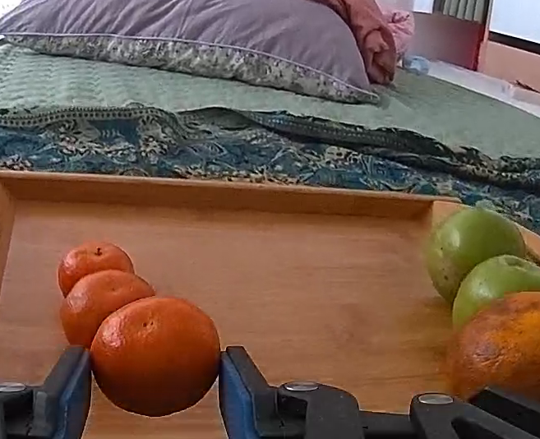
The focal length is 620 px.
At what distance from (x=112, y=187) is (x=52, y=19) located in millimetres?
739

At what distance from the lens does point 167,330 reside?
0.471ft

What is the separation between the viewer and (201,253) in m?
0.352

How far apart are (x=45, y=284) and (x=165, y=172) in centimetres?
21.4

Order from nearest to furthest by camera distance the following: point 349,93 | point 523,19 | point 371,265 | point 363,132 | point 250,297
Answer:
point 250,297 → point 371,265 → point 363,132 → point 349,93 → point 523,19

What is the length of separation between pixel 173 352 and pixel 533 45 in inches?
69.47

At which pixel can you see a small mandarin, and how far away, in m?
(156, 355), 0.140 m

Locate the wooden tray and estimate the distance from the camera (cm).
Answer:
(286,269), 35.4 cm

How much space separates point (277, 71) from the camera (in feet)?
3.221

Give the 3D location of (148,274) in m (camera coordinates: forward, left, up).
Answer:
(0.319, 0.064, -0.029)

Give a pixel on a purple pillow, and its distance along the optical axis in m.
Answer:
[187, 14], 0.996 m

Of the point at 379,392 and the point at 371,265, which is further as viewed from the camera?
the point at 371,265

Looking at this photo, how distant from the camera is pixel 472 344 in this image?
18.1cm

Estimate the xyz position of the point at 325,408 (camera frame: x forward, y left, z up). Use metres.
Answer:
(0.098, -0.010, -0.031)

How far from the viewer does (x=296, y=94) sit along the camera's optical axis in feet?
3.241

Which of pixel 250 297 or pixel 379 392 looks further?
pixel 250 297

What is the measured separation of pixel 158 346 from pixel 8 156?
1.288 ft

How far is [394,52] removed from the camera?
3.868 feet

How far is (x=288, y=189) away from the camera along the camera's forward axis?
0.432m

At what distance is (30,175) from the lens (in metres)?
0.374
